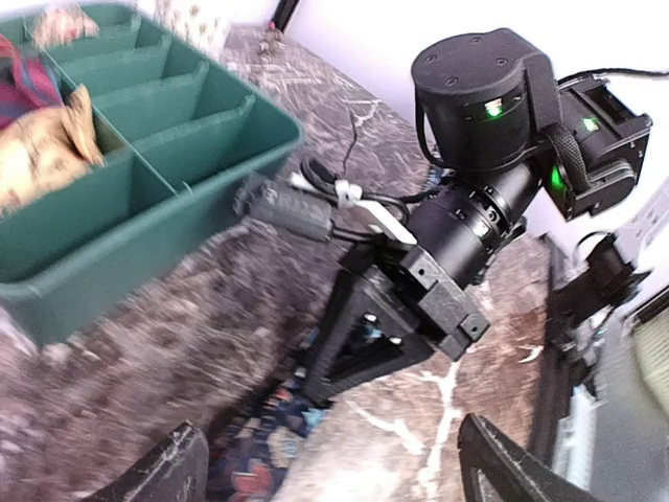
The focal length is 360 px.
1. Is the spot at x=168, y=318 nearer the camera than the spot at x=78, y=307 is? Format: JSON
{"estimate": false}
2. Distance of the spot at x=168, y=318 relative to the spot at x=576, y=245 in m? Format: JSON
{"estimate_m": 0.731}
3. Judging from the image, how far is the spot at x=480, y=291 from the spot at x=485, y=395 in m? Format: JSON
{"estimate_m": 0.131}
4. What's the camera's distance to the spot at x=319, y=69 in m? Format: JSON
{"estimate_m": 0.581}
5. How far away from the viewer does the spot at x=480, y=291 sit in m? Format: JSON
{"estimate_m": 0.385}
